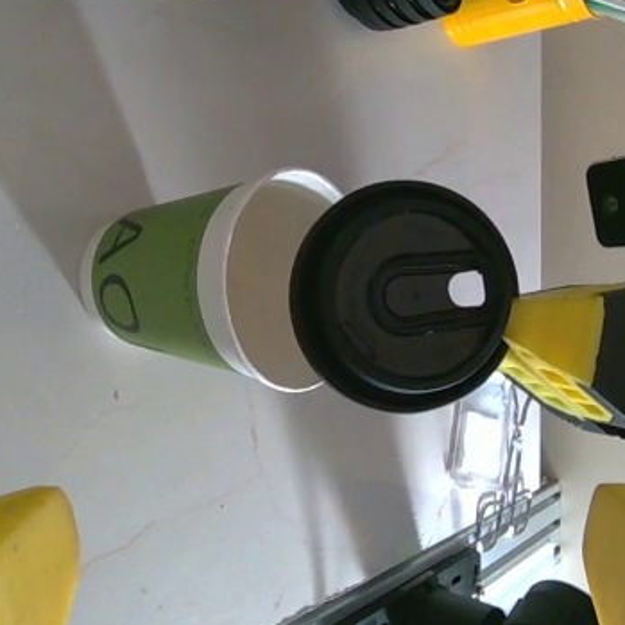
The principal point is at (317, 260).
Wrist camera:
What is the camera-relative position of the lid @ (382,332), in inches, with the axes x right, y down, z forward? 0.9, 1.0, 10.1
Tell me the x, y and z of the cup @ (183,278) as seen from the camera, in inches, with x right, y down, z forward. -2.0, 0.3, 10.3
